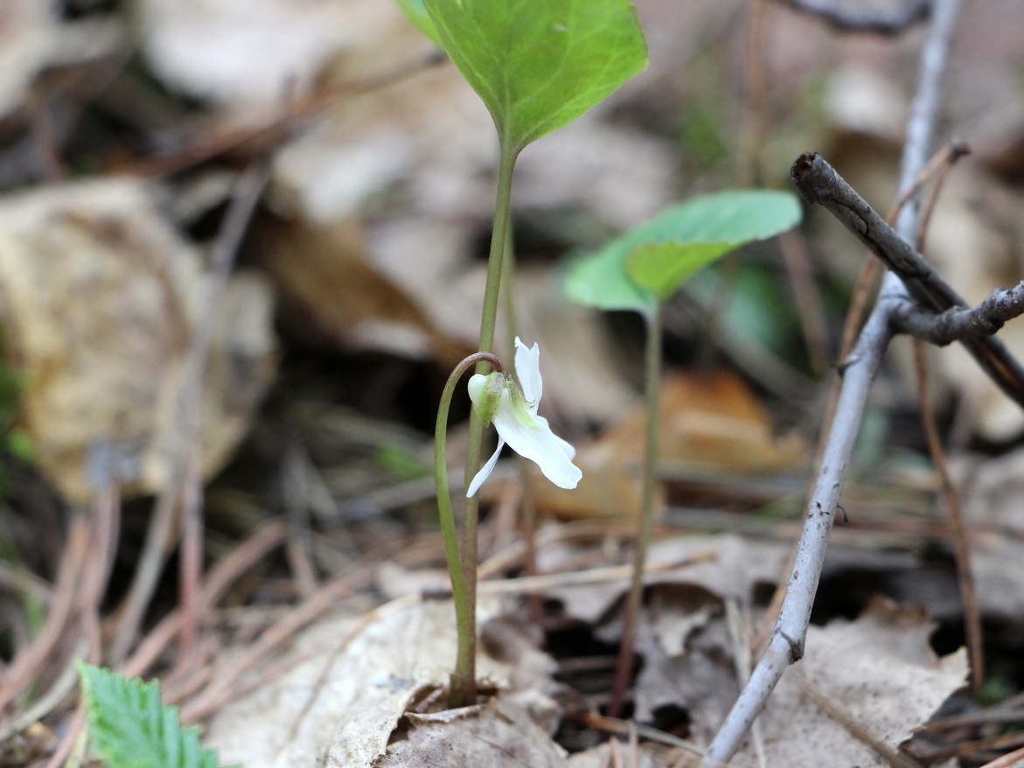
closer to camera (the bare twig at [189, 408] vs the green plant stem at [475, 425]): The green plant stem.
the spot at [33, 14] depth value: 24 cm.
more distant: the spot at [591, 52] or the spot at [903, 630]: The spot at [903, 630].
the serrated green leaflet at [679, 247] distance from viewpoint: 11 cm.
the white violet flower depth estimate: 10 cm.
